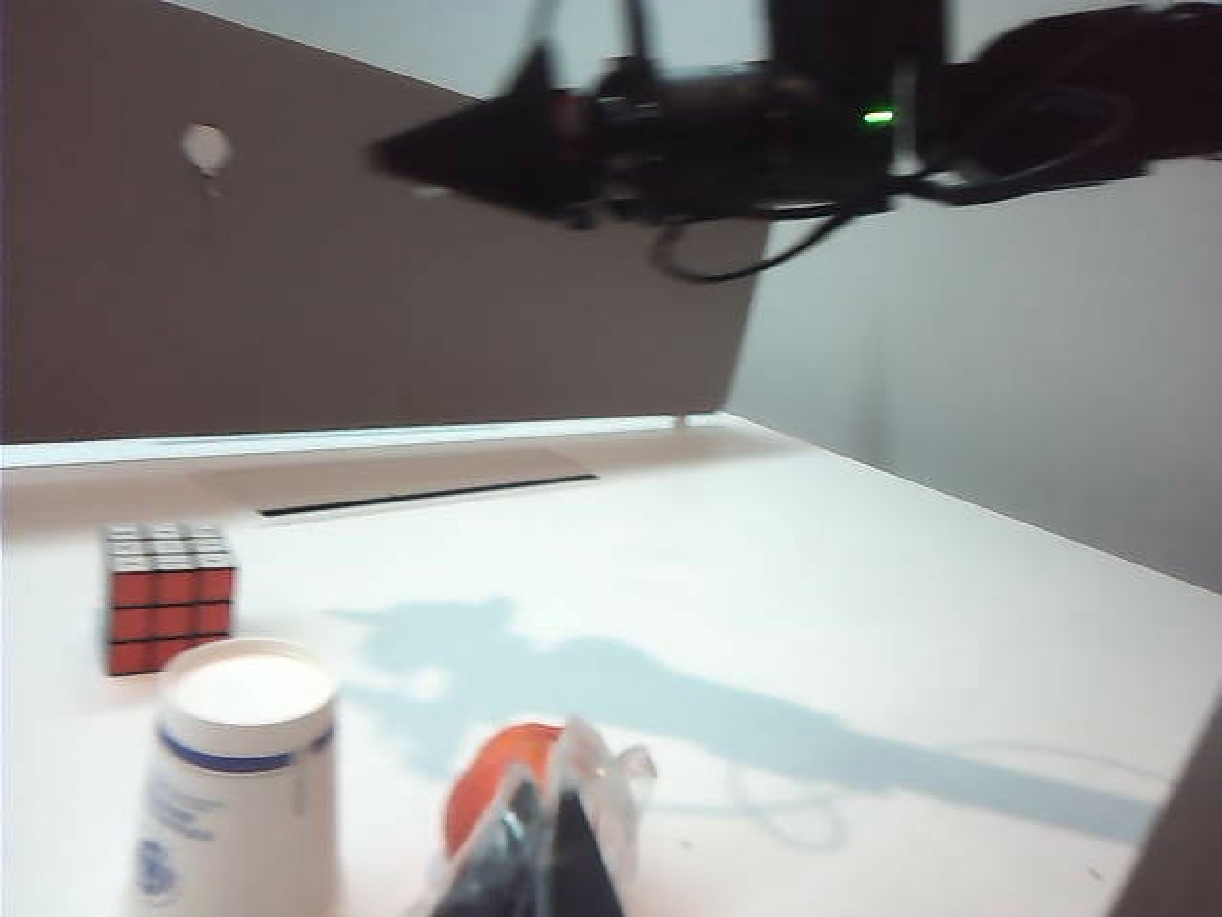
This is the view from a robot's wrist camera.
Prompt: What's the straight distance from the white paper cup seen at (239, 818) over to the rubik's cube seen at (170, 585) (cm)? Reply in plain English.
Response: Looks like 20.2 cm.

